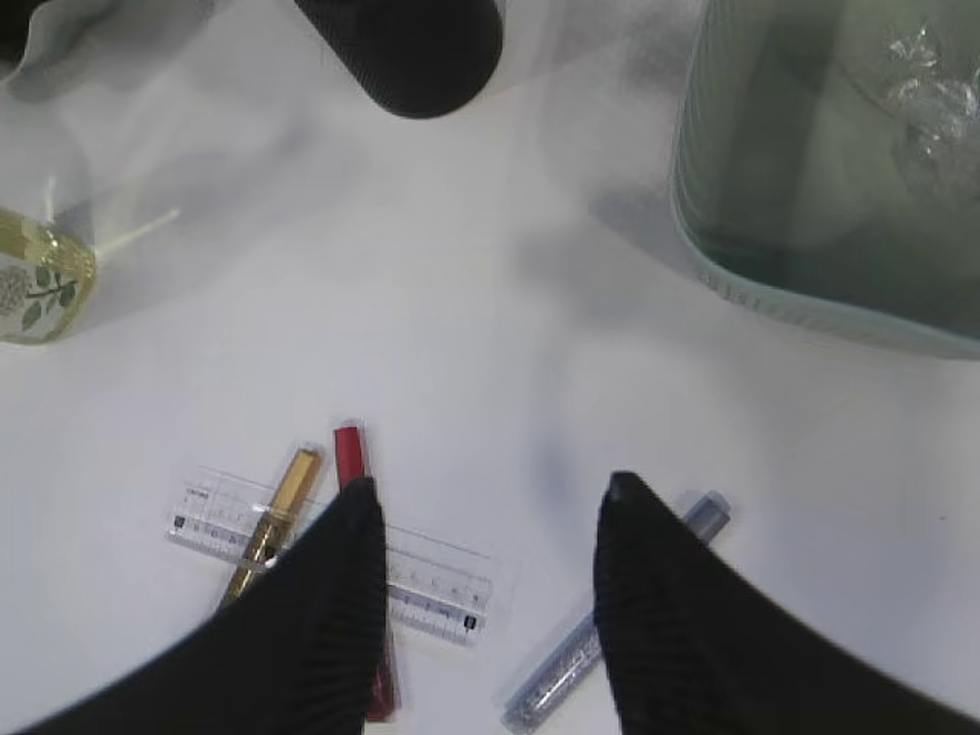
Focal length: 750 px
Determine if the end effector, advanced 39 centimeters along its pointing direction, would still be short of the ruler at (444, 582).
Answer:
no
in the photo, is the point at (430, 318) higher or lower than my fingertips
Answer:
higher
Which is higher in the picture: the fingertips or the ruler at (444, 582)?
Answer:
the fingertips
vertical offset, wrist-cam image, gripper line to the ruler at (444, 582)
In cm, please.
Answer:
17.2 down
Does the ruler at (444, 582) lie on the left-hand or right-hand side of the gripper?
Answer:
left
